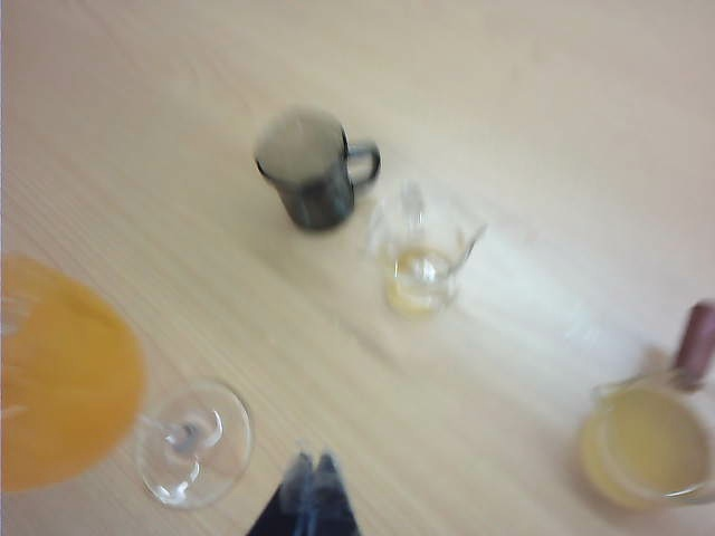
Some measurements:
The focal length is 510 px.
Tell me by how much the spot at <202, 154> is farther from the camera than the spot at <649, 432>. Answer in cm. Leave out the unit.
15.3
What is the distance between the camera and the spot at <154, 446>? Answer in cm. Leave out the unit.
31.7
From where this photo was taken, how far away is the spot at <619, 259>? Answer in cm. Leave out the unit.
33.2
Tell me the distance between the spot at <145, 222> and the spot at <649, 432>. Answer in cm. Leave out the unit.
36.3
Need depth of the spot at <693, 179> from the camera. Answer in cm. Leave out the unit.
35.0
